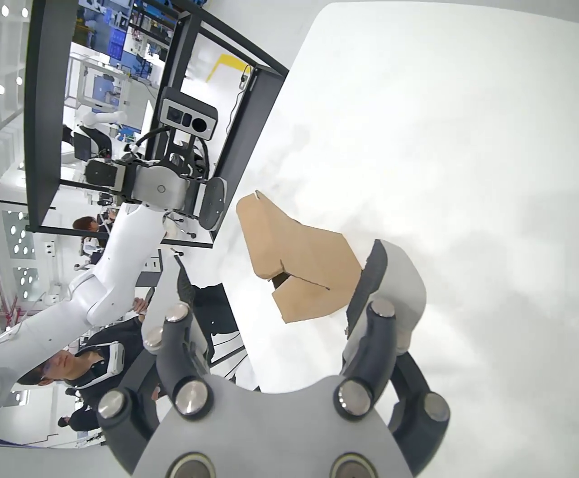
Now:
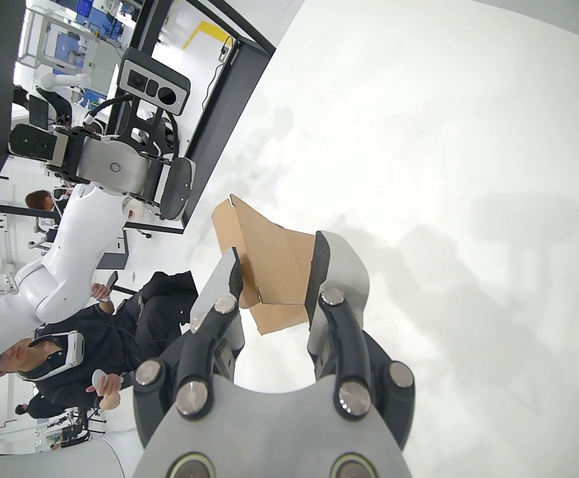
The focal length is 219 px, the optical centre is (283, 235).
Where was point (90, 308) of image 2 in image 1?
[130, 320]
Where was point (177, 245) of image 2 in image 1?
[207, 258]
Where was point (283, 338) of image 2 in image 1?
[309, 334]
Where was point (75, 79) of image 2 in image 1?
[113, 116]
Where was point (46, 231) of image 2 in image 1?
[90, 255]
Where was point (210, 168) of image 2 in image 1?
[235, 182]
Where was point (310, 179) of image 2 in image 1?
[326, 184]
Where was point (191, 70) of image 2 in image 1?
[216, 100]
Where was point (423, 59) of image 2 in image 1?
[421, 66]
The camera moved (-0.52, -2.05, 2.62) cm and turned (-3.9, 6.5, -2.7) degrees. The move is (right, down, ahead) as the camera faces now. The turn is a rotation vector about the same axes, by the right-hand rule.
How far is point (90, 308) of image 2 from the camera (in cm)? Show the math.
Match in image 1: (130, 320)
Lens distortion: too large to triangulate
Depth ≈ 104.1 cm
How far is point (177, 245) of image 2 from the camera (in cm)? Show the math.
Match in image 1: (207, 258)
Lens distortion: small
Corrected for the turn = (207, 258) rotated by (3.9, -6.5, 2.7) degrees = (178, 239)
Disparity in y = 239 - 245 = -6 px, too small to triangulate
Depth ≈ 186.0 cm
